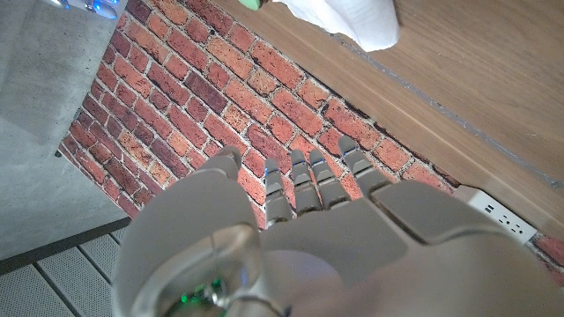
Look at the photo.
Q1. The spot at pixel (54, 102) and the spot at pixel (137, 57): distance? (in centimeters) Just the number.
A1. 42.5

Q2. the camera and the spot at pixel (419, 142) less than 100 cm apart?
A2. Yep

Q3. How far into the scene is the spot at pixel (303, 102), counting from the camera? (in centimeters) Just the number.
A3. 61.6

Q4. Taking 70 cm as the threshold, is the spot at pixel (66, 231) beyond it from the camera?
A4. Yep

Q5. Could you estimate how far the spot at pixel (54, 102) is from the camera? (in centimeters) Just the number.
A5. 80.9

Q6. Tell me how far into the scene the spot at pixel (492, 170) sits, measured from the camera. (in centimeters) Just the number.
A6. 35.6

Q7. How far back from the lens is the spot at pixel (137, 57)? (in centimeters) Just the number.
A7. 73.6

